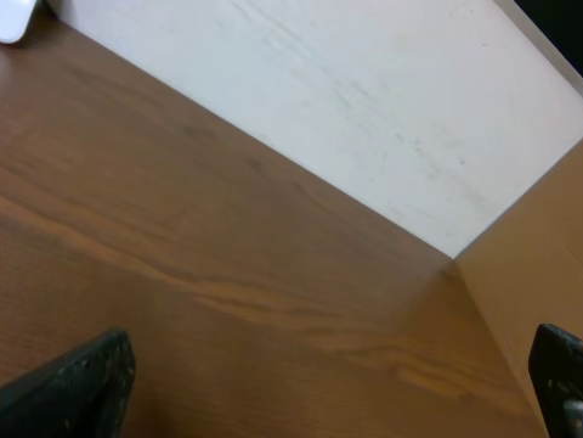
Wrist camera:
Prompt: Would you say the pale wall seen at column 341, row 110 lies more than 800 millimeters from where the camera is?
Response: no

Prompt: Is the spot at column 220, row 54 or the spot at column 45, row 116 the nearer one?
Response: spot at column 45, row 116

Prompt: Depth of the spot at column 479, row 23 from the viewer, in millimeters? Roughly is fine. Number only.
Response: 524

